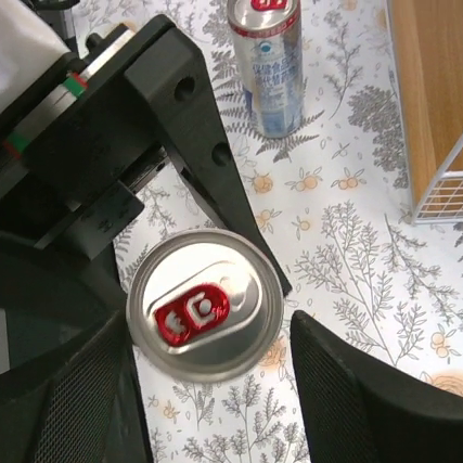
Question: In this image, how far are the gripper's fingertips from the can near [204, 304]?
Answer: Approximately 11 mm.

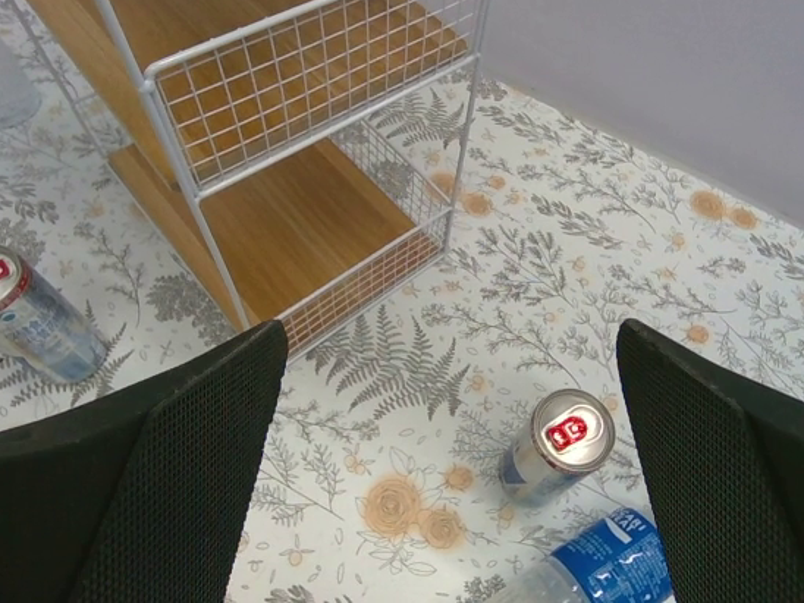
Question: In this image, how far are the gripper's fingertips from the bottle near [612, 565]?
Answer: Approximately 311 mm.

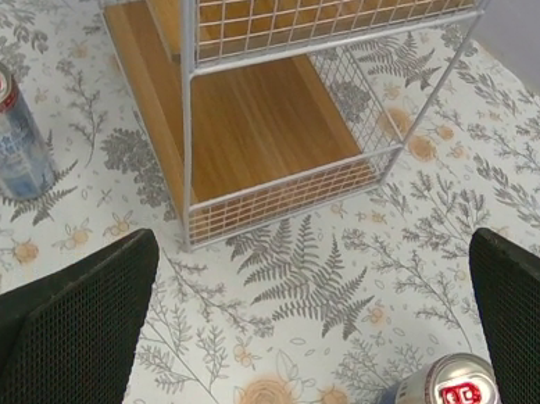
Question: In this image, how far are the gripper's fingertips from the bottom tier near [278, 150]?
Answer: Approximately 389 mm.

